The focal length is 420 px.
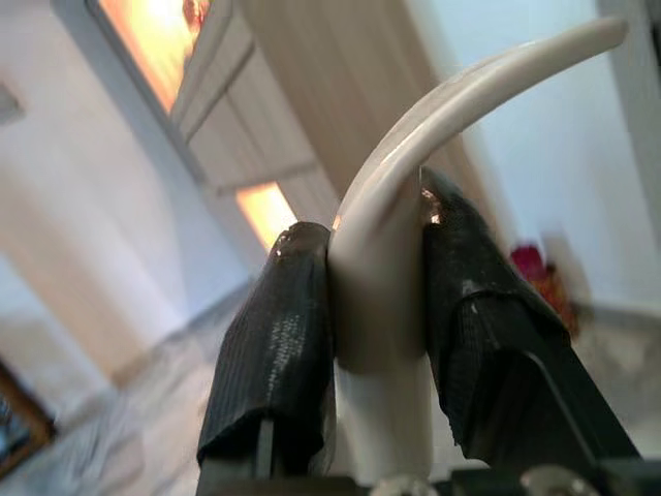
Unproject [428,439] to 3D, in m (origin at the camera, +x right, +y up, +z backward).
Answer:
(0.023, -0.046, -0.095)

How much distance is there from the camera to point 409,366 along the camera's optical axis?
0.272 ft

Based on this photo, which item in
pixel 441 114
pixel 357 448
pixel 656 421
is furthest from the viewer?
pixel 656 421

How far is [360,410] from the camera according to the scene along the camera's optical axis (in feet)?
0.29

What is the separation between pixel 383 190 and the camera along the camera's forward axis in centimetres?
6.9

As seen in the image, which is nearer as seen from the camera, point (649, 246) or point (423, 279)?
point (423, 279)

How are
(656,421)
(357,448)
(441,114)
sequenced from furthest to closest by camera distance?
(656,421) > (357,448) > (441,114)

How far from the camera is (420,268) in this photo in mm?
73

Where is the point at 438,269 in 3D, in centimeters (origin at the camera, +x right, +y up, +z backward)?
(1.7, -0.5, -6.6)

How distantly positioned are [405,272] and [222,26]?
114.8cm

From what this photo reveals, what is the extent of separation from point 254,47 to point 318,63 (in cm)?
15.4

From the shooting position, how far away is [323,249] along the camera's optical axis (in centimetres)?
7.8

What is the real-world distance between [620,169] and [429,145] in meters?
1.08

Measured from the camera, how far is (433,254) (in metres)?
0.07

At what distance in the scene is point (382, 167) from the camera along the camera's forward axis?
0.234ft

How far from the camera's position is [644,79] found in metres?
0.87

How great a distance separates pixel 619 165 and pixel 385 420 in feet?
3.52

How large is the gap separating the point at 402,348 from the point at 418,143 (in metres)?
0.04

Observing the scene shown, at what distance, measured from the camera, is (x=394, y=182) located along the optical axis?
0.225 feet

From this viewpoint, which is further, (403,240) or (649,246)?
(649,246)

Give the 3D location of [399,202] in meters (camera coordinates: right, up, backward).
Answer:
(0.011, 0.006, -0.068)

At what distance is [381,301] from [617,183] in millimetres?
1091

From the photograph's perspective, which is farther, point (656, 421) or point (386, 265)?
point (656, 421)
